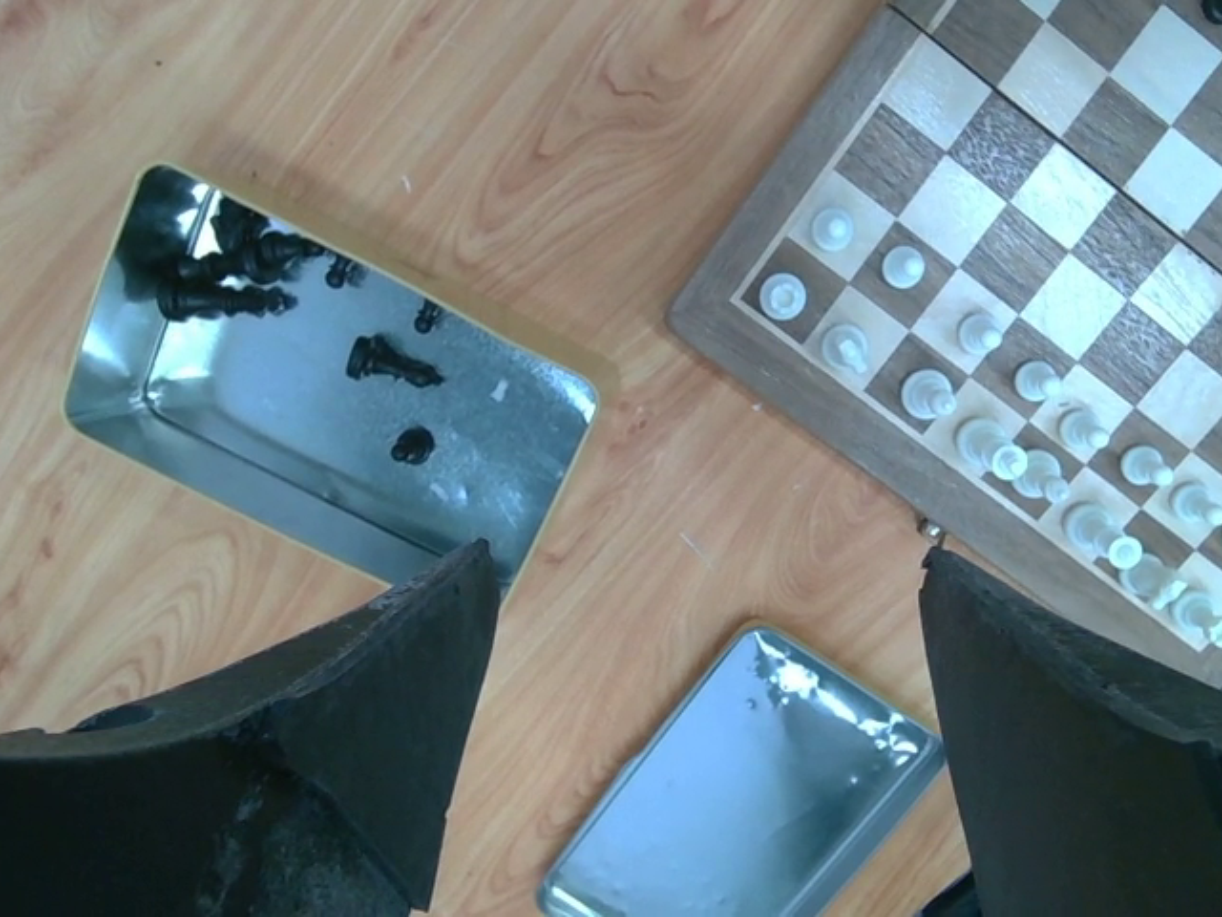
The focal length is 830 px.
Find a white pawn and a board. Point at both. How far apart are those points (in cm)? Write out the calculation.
White pawn: at (984, 444), depth: about 32.4 cm
Board: at (917, 151), depth: about 31.1 cm
Gap in the image plane: about 11.4 cm
Depth gap = 32.4 - 31.1 = 1.3 cm
Distance = sqrt(gap in the image plane^2 + depth gap^2) = sqrt(11.4^2 + 1.3^2) = 11.5 cm
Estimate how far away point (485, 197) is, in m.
0.344
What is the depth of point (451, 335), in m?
0.357
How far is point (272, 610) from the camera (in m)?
0.389
